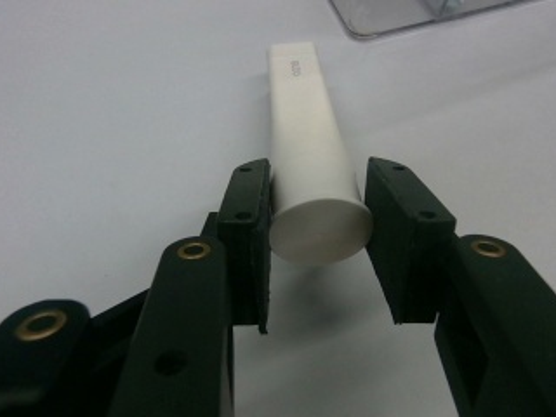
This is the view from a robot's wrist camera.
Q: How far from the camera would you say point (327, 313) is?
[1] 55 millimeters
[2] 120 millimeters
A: 2
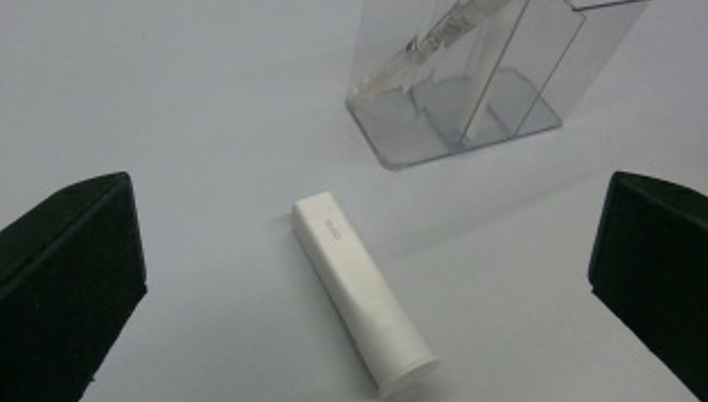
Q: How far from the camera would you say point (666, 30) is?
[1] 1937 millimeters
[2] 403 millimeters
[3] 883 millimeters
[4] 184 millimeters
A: 2
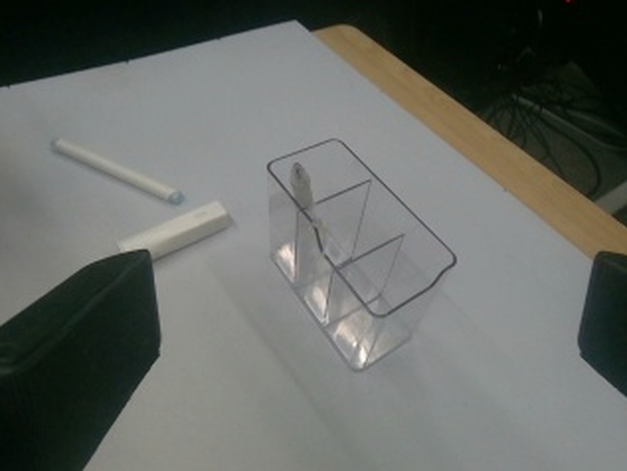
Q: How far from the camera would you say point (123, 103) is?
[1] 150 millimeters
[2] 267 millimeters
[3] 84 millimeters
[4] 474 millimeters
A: 4
